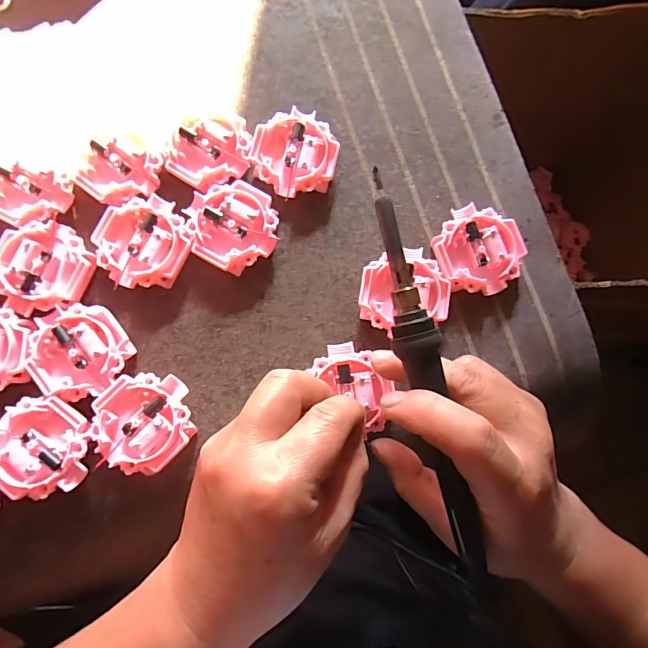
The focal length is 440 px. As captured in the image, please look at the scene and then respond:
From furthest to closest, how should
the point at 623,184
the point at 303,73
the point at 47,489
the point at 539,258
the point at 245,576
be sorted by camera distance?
the point at 623,184, the point at 303,73, the point at 539,258, the point at 47,489, the point at 245,576

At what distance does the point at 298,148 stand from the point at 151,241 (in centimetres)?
10.4

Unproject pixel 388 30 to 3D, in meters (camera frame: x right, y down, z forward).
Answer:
(0.045, -0.202, 0.308)

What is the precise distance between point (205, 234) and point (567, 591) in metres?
0.288

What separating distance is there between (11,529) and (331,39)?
36.3 cm

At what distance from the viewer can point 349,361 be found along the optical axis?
0.249m

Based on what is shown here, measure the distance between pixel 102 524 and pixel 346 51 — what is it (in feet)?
1.104

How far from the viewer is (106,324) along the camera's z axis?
9.97 inches

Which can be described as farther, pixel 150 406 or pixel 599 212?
pixel 599 212

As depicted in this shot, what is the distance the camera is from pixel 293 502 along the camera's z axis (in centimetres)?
17.3

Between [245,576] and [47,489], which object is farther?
[47,489]

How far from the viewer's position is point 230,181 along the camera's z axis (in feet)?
0.896

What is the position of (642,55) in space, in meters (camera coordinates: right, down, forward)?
(0.505, -0.424, 0.689)

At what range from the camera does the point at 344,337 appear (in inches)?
10.46

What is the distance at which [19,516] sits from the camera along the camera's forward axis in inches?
9.71

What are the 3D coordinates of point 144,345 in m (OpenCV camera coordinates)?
(-0.106, 0.013, 0.264)

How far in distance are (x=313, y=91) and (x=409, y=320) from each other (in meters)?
0.189

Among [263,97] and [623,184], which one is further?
[623,184]

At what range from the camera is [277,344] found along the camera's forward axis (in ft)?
0.868

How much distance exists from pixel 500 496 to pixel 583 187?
866 millimetres

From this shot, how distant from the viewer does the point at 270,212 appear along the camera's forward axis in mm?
268

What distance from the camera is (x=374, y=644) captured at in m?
0.275

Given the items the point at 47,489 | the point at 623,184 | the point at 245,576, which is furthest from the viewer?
the point at 623,184
